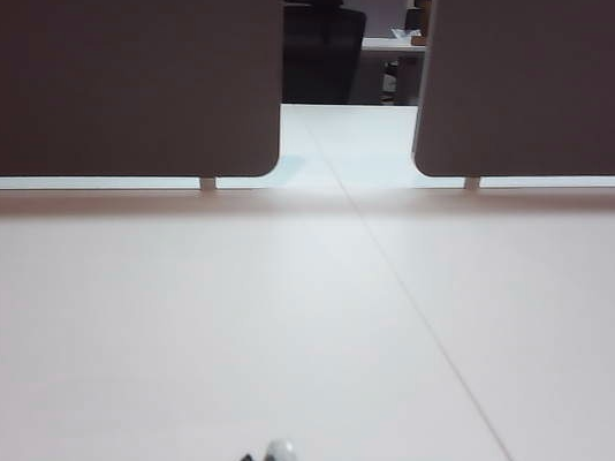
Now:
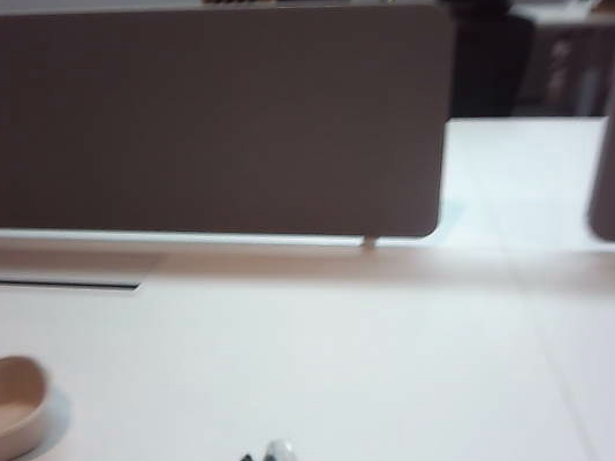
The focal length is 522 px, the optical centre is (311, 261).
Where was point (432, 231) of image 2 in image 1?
[272, 169]
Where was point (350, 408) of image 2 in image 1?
[185, 310]
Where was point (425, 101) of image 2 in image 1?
[256, 22]
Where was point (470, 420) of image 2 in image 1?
[313, 309]
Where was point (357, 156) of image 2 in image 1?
[188, 80]
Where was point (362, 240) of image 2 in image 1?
[198, 182]
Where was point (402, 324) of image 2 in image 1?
[243, 243]
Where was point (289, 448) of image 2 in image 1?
[110, 350]
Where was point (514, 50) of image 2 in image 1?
[344, 47]
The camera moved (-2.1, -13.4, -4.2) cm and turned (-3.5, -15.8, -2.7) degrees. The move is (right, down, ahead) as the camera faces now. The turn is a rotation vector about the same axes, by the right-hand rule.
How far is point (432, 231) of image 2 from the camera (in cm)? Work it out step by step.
In image 1: (272, 169)
Lens distortion: small
With the camera's turn undone = (272, 169) rotated by (3.5, 15.8, 2.7) degrees = (423, 135)
Shift in y = 135 - 231 = -96 px
Pixels from centre = 135 - 261 = -126 px
Depth = (focal length * move down - pixels from centre * move ahead) / shift = (522 * (-13.4) - (-126) * (-4.2)) / (-96) = (-6994.8 - 529.2) / (-96) = -7524 / (-96) = 78.4 cm
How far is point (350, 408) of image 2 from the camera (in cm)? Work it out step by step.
In image 1: (185, 310)
Lens distortion: small
With the camera's turn undone = (185, 310) rotated by (3.5, 15.8, 2.7) degrees = (330, 274)
Shift in y = 274 - 408 = -134 px
Pixels from centre = 274 - 261 = 13 px
Depth = (focal length * move down - pixels from centre * move ahead) / shift = (522 * (-13.4) - 13 * (-4.2)) / (-134) = (-6994.8 - (-54.6)) / (-134) = -6940.2 / (-134) = 51.8 cm
